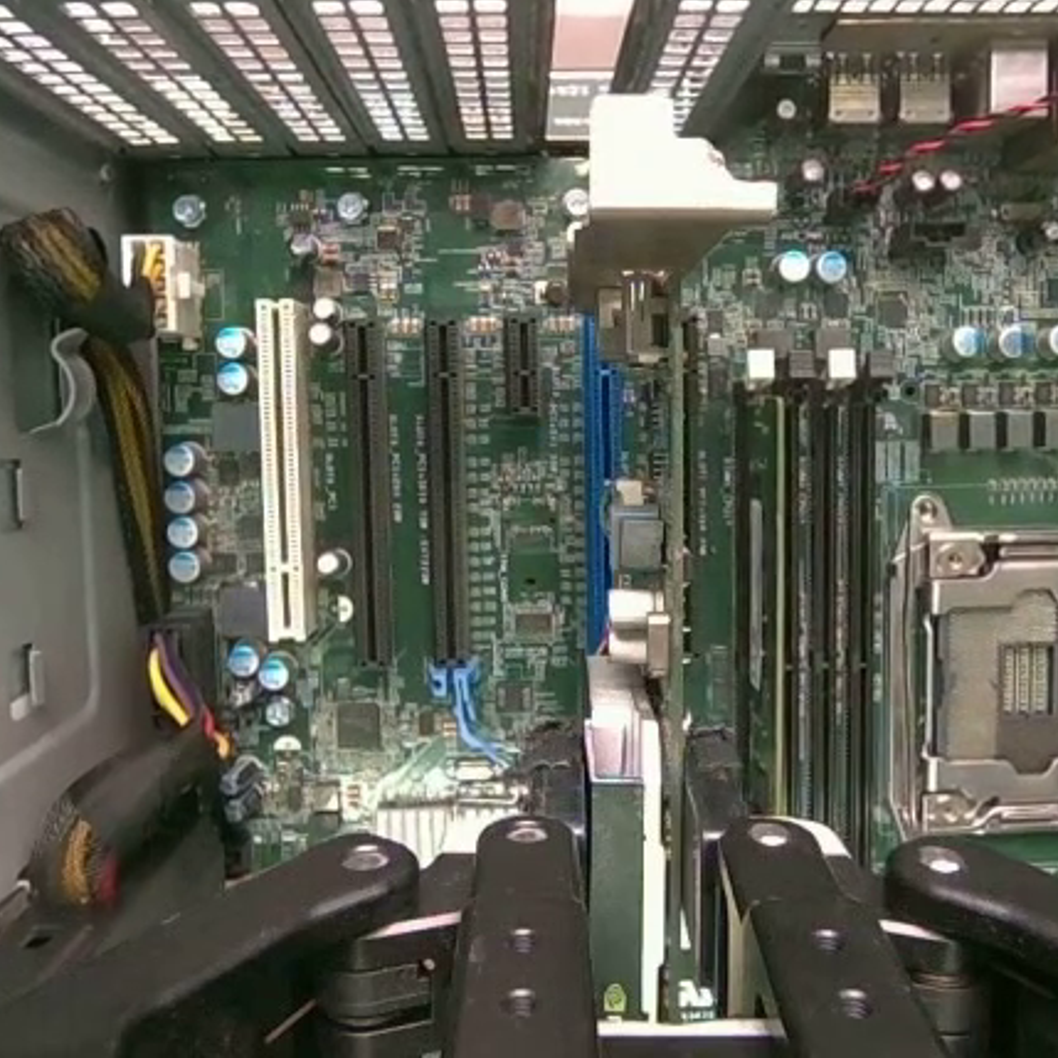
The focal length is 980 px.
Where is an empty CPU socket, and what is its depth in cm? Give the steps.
Pixel: (1024, 691)
Edge pixels: (1023, 531), (1023, 829)
Size in pixels = 829 - 531 = 298 px
Real size ≈ 8.2 cm
Distance from the camera = focal length × real size / size in pixels = 980 × 8.2 / 298 = 27.0 cm
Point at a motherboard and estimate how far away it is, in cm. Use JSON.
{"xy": [425, 292], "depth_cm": 25.3}
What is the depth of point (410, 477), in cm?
25.5
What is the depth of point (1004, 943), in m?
0.093
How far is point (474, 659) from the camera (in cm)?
25.8
